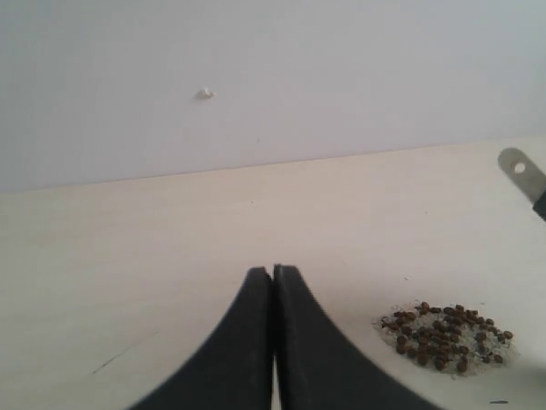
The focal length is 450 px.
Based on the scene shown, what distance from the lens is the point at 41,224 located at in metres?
0.551

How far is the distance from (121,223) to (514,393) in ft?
1.451

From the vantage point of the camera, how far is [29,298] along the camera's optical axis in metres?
0.434

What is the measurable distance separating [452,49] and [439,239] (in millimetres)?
367

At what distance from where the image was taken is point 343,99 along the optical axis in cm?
71.9

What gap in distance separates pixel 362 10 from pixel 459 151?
0.322m

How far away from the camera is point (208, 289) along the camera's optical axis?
0.451m

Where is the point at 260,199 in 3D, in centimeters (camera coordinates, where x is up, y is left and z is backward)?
(0.8, 1.7, -62.4)

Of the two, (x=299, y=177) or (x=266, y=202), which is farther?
(x=299, y=177)

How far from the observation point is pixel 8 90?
0.557 m

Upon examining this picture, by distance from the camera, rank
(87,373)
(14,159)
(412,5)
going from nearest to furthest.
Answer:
(87,373) < (14,159) < (412,5)

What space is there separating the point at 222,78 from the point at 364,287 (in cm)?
35.9

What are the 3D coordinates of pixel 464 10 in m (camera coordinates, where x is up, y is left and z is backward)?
(0.311, -0.306, -0.708)

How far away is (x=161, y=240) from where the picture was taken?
52.6 cm

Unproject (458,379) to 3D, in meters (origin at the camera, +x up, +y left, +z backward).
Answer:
(-0.137, -0.146, -0.366)

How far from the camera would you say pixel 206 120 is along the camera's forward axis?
66.1 cm

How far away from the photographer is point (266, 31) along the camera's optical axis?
2.041ft

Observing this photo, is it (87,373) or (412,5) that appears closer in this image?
(87,373)

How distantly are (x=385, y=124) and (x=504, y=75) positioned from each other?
239 millimetres

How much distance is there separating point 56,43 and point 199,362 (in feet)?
1.909

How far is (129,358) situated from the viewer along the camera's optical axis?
37.4cm

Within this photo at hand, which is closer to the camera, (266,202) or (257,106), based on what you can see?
(266,202)

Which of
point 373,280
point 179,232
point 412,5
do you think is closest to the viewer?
point 373,280
